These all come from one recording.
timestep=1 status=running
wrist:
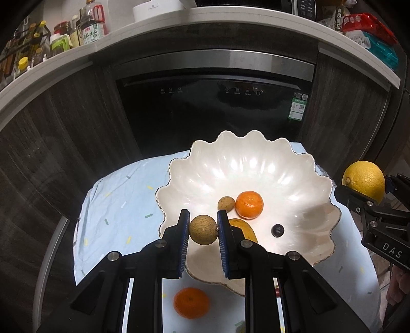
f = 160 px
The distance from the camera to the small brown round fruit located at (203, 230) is 10.4 cm.
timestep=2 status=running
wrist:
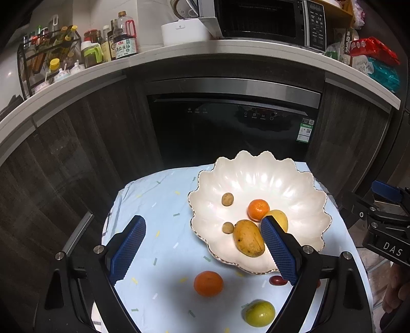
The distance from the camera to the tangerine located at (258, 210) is 28.6 cm.
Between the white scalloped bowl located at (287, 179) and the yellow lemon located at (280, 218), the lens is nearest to the yellow lemon.
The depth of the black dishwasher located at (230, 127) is 50.6 cm.
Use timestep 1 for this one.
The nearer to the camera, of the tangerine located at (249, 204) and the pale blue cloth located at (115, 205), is the tangerine.
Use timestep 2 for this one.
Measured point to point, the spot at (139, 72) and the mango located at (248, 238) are 59.6 cm apart.
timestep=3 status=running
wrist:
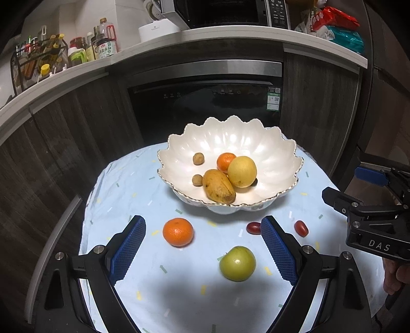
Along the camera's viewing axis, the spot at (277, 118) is 49.1 cm out.
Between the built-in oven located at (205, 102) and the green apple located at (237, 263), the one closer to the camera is the green apple.
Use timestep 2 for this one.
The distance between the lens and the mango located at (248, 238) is 24.5 cm.
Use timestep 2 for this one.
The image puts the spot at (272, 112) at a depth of 41.3 cm.
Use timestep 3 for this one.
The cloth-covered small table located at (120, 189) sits 33.2 cm from the camera.
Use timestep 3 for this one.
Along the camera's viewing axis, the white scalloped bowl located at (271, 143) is 34.5 cm out.
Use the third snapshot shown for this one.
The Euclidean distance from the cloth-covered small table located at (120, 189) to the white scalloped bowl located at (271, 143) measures 37.2 cm.
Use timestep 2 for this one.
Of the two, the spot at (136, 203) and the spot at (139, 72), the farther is the spot at (139, 72).
